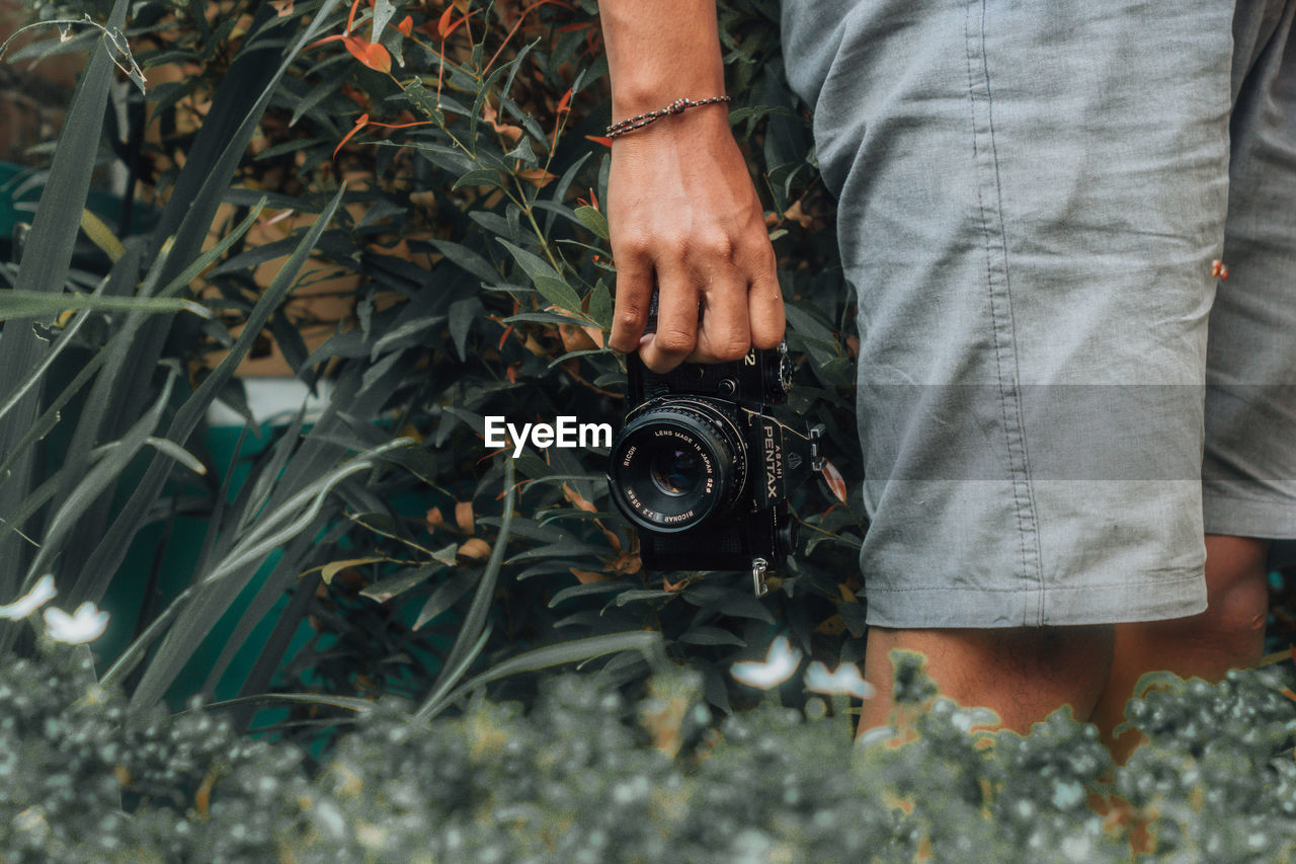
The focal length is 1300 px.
What's the focus ring at (672, 444)'s width?
=> 5.9 cm
What's the black film camera at (712, 465)'s width?
=> 12.8 cm
How far is the beaded bracelet at (658, 114) from me, looking through this camera?
=> 56.3 cm
